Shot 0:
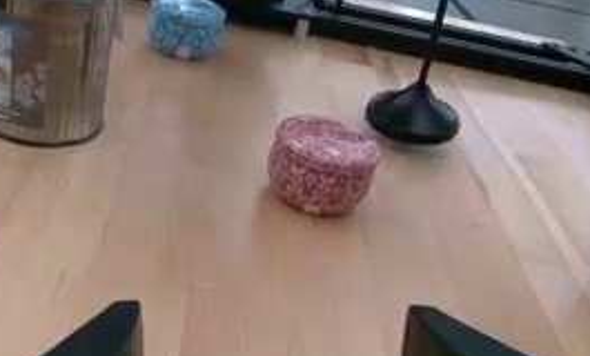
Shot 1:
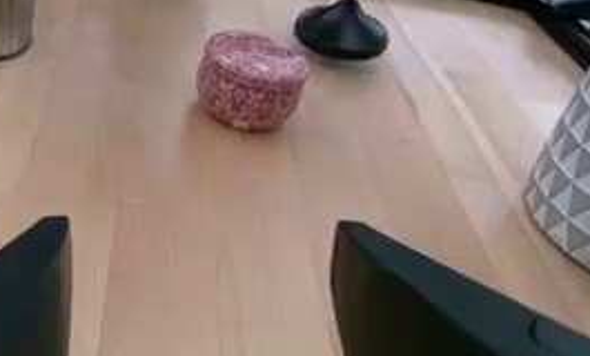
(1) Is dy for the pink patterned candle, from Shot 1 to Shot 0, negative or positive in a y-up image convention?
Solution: negative
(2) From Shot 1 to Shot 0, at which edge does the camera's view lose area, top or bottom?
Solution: bottom
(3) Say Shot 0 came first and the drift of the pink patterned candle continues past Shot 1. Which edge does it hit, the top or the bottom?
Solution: the top
